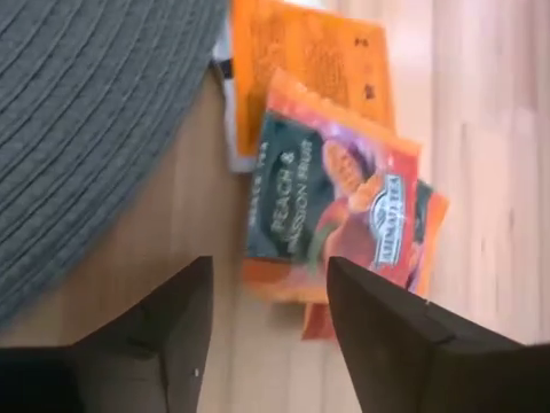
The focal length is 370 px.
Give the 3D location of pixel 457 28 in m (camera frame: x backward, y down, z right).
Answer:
(-0.189, -0.087, 0.089)

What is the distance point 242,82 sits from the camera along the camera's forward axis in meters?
0.117

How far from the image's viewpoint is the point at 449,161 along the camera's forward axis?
0.587ft

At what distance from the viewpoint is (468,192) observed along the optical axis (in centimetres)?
18.5

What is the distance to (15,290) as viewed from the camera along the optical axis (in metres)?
0.081

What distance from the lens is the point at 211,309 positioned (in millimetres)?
93

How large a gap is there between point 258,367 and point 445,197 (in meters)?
0.114

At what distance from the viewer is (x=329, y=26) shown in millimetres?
138

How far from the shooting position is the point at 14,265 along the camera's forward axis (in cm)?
8.2

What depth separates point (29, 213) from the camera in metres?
0.084

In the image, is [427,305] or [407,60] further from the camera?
[407,60]

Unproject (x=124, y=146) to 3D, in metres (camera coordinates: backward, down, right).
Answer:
(-0.097, -0.016, -0.041)

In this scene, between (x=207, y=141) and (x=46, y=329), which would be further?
(x=207, y=141)

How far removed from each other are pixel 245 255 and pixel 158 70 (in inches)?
2.29

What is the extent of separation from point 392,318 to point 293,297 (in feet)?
0.137

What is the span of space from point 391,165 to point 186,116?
3.07 inches

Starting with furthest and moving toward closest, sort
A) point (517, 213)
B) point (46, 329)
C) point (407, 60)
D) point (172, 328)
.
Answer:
point (517, 213) → point (407, 60) → point (46, 329) → point (172, 328)

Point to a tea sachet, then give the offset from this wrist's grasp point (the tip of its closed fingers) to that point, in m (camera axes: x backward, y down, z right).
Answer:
(336,207), offset (-0.014, -0.019, 0.020)
